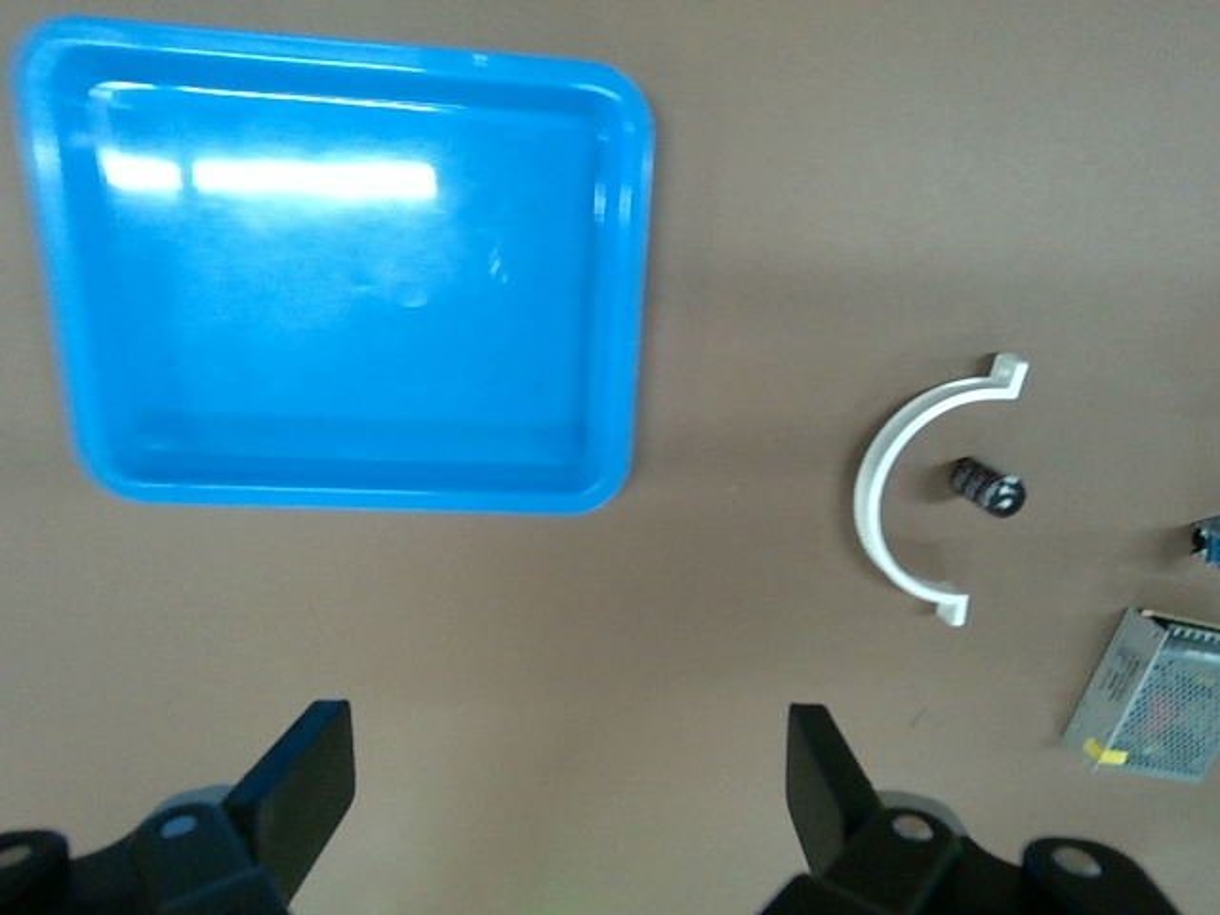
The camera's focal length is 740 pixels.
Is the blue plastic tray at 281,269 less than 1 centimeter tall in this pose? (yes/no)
No.
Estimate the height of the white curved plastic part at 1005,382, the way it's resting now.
~2.4 centimeters.
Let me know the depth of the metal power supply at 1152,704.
~56.2 centimeters.
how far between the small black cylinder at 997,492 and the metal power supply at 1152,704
~24.2 centimeters.
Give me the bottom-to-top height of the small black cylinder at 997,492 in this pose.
~4.7 centimeters.
